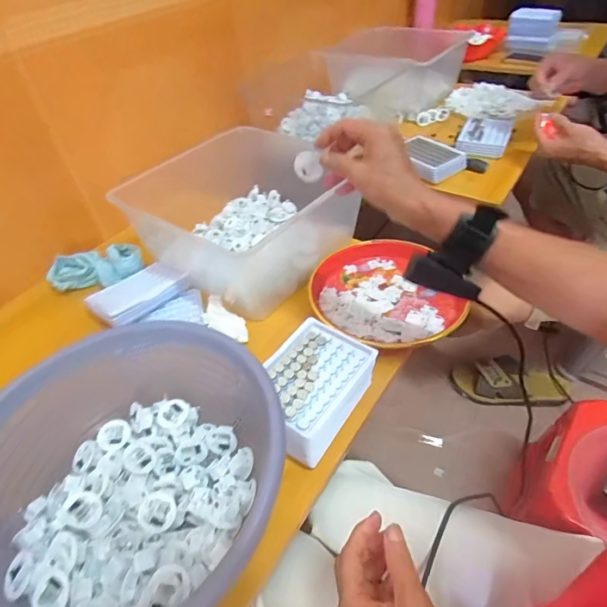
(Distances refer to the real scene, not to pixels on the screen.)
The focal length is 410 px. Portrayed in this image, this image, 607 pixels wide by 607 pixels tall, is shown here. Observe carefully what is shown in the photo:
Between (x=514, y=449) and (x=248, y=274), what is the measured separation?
0.73m

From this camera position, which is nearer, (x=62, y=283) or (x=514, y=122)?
(x=62, y=283)

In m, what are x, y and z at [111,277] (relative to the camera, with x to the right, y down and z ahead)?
(-0.308, -0.042, 0.664)

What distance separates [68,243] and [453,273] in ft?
2.11

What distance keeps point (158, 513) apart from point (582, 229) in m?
1.09

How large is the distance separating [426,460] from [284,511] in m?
0.59

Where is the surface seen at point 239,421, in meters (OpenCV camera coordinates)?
(-0.071, 0.129, 0.456)

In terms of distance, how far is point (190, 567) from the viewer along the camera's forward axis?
1.154ft

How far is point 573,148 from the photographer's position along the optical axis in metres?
0.74

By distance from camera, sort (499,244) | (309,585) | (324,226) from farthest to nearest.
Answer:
(324,226), (309,585), (499,244)

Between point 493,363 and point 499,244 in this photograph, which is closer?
point 499,244

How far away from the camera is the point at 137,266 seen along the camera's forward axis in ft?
2.17

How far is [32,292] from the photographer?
688 millimetres

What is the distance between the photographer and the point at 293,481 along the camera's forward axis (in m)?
0.45

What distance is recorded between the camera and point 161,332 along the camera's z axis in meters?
0.44

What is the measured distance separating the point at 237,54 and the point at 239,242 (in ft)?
1.65

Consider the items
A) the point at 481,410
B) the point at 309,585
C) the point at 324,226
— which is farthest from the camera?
the point at 481,410

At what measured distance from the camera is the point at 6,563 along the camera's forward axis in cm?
35.7

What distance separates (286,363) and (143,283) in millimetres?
293

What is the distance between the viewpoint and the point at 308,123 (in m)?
0.96

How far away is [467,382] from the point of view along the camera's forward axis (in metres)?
1.04

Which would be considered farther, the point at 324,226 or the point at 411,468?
the point at 411,468

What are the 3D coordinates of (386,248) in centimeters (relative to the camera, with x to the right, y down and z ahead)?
(13.5, -8.8, 66.8)
